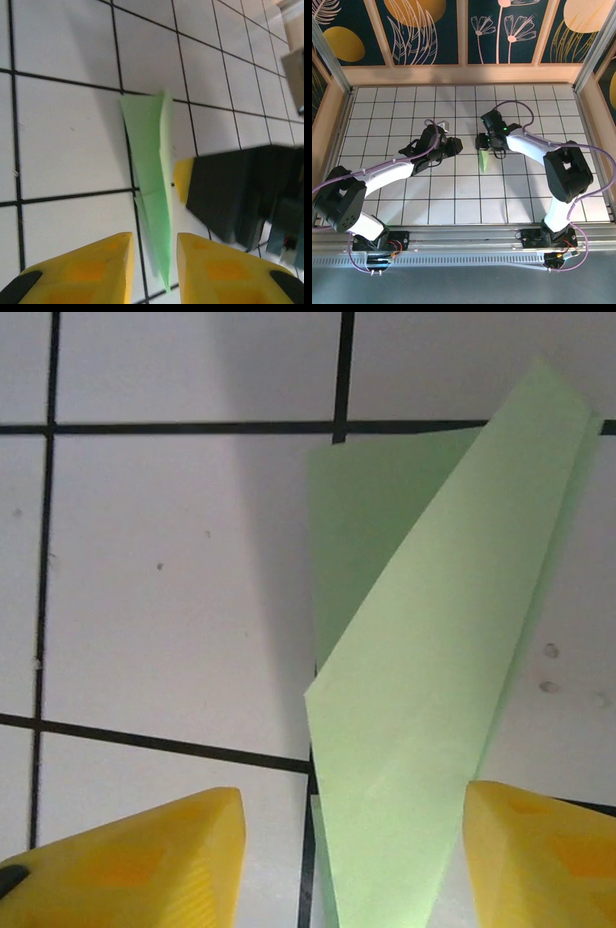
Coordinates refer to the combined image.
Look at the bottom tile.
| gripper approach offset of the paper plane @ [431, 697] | 39 mm. |
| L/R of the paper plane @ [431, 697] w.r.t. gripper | Right. |
